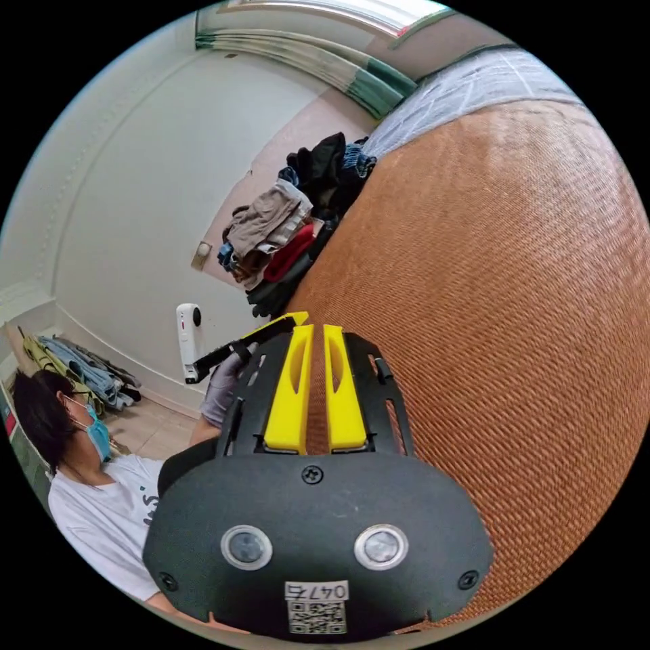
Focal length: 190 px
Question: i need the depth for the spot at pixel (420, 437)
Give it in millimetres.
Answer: 128mm.

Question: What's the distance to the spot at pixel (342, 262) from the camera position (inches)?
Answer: 16.4in.

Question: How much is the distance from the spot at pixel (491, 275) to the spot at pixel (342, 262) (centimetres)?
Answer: 33.0cm.

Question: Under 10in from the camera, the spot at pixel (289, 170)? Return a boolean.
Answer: False

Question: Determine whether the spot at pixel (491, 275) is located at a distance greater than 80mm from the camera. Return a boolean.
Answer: True

